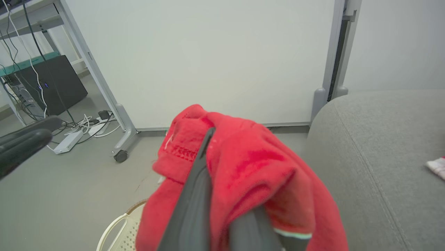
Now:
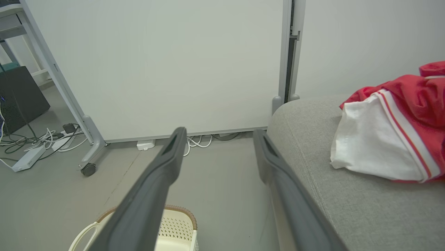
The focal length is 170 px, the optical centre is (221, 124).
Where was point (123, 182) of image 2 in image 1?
[152, 172]
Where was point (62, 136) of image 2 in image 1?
[98, 122]
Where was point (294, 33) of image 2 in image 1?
[348, 13]
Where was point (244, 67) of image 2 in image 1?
[284, 55]
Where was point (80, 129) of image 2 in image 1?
[113, 116]
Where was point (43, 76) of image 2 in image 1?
[82, 65]
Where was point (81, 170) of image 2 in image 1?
[114, 156]
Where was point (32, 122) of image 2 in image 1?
[71, 108]
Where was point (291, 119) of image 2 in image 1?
[349, 119]
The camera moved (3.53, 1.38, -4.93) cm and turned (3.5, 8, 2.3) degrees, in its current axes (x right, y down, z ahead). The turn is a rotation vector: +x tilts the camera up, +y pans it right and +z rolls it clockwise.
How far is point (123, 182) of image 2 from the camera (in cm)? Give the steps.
Same point in image 1: (152, 172)
Lens distortion: small
With the camera's turn undone = (152, 172) rotated by (-3.5, -8, -2.3) degrees = (123, 191)
Parallax in y = 191 − 182 = 9 px, too small to triangulate
Estimated depth ≈ 75.9 cm
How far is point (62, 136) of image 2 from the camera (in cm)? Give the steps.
Same point in image 1: (98, 122)
Lens distortion: too large to triangulate
Estimated depth ≈ 115.7 cm
